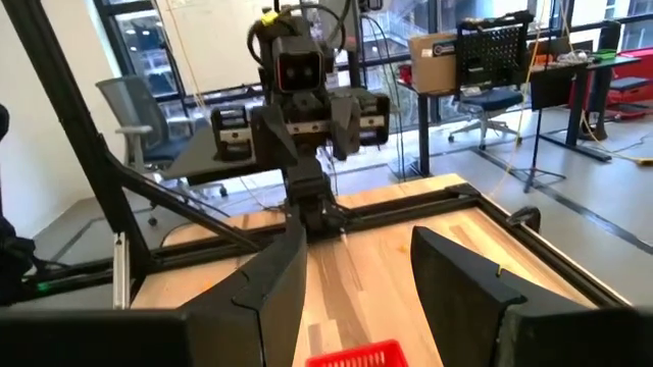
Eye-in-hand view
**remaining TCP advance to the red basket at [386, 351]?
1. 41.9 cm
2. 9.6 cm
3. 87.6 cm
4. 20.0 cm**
4.

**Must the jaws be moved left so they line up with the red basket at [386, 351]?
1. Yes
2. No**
2.

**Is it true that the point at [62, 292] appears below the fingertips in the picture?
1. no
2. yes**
2.

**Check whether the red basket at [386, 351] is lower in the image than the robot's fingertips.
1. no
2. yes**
2.

